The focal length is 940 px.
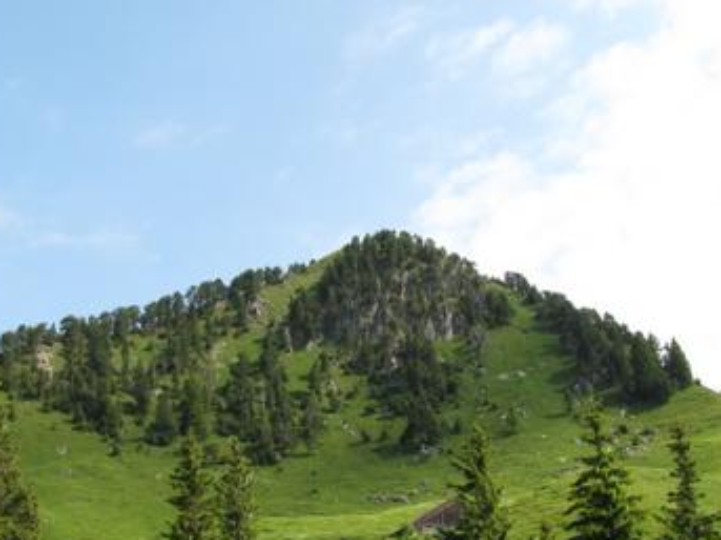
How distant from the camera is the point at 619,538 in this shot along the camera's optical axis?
41.0m

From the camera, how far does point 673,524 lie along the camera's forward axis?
43480mm

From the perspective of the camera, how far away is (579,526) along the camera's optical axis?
137 ft

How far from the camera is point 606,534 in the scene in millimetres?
41144

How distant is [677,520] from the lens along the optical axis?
43598 mm

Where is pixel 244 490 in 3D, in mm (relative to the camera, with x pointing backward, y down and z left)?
(-55813, 13333, 7002)

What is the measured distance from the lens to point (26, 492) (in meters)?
59.7

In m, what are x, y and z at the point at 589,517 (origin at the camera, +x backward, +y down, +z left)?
(-41.59, 10.98, -10.08)

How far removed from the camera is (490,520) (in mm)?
54064

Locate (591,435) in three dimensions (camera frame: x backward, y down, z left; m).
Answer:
(-43.48, 7.66, -10.57)

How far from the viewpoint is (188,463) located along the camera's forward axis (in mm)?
56524

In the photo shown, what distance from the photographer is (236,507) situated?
180ft

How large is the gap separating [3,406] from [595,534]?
3892 cm
